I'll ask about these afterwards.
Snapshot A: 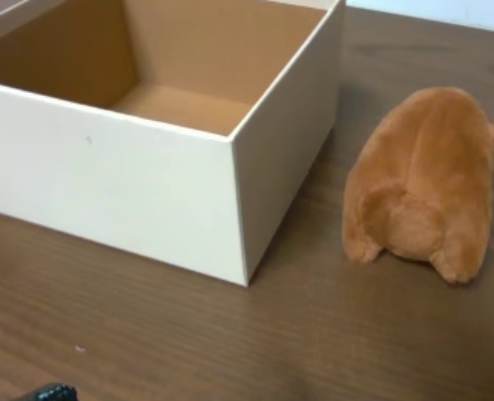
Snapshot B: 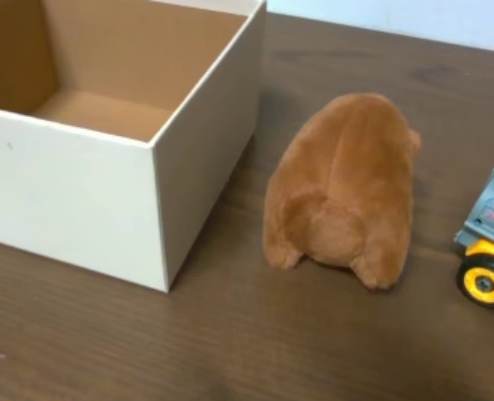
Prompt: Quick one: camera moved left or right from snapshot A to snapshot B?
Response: right

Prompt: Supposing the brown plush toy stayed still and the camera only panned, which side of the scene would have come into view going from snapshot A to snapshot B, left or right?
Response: right

